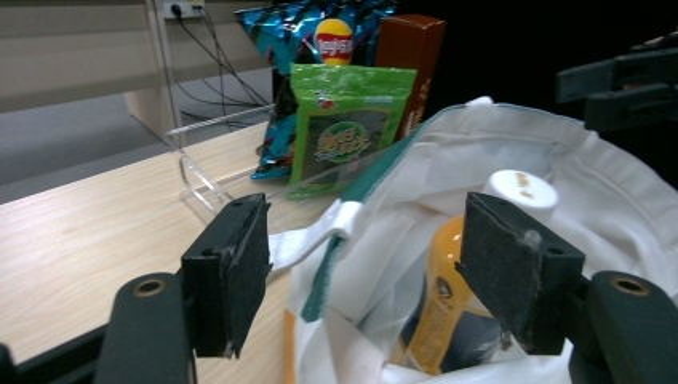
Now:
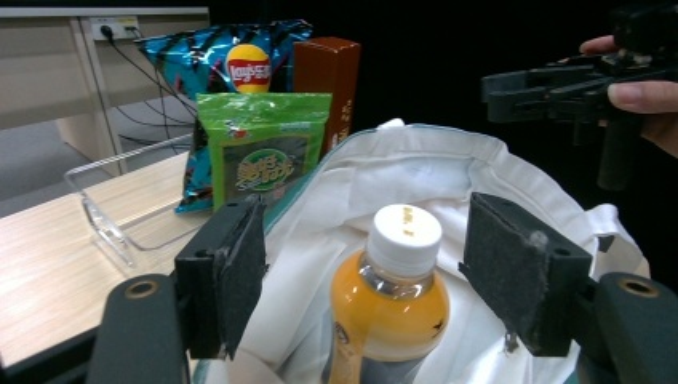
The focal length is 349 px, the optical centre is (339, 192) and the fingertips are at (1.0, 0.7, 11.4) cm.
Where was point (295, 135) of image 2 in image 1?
[377, 109]
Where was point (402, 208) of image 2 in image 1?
[514, 174]
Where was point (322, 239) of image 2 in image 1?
[391, 214]
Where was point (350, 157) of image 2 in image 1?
[437, 132]
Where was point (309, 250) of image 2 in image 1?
[380, 223]
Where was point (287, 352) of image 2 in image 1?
[364, 311]
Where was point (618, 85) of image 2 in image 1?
out of view
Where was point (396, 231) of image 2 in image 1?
[513, 193]
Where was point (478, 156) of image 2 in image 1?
[562, 140]
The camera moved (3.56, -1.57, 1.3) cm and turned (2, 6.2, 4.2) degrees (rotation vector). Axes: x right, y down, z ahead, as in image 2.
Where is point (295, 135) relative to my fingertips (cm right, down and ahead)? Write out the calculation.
Match in image 1: (377, 109)
Lens distortion: small
Without the rotation = (377, 109) rotated by (-2, -6.2, -4.2) degrees = (333, 121)
Parallax in x = 333 - 295 = 38 px
Pixels from centre = 333 - 339 = -6 px
Depth = (focal length × move right - pixels from centre × move ahead) / parallax = (349 × 3.56 - (-6) × 1.3) / 38 = (1242.44 - (-7.8)) / 38 = 1250.24 / 38 = 32.9 cm
Right of the camera = (x - centre x) × depth / focal length = (295 - 339) × 32.9 / 349 = -4.1 cm
Down from the camera = (y - centre y) × depth / focal length = (135 - 192) × 32.9 / 349 = -5.4 cm
Offset = (right, down, depth) - fingertips = (-4.1, -5.4, 32.9) - (1.0, 0.7, 11.4) = (-5.1, -6.1, 21.5) cm
Between the fingers? no
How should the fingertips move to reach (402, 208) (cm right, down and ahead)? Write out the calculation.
Match in image 1: (514, 174)
Lens distortion: small
Without the rotation = (514, 174) rotated by (-2, -6.2, -4.2) degrees = (468, 176)
Parallax in x = 468 - 402 = 66 px
Pixels from centre = 468 - 339 = 129 px
Depth = (focal length × move right - pixels from centre × move ahead) / parallax = (349 × 3.56 - 129 × 1.3) / 66 = (1242.44 - 167.7) / 66 = 1074.74 / 66 = 16.3 cm
Right of the camera = (x - centre x) × depth / focal length = (402 - 339) × 16.3 / 349 = 2.9 cm
Down from the camera = (y - centre y) × depth / focal length = (208 - 192) × 16.3 / 349 = 0.7 cm
Offset = (right, down, depth) - fingertips = (2.9, 0.7, 16.3) - (1.0, 0.7, 11.4) = (1.9, 0.0, 4.9) cm
Between the fingers? no
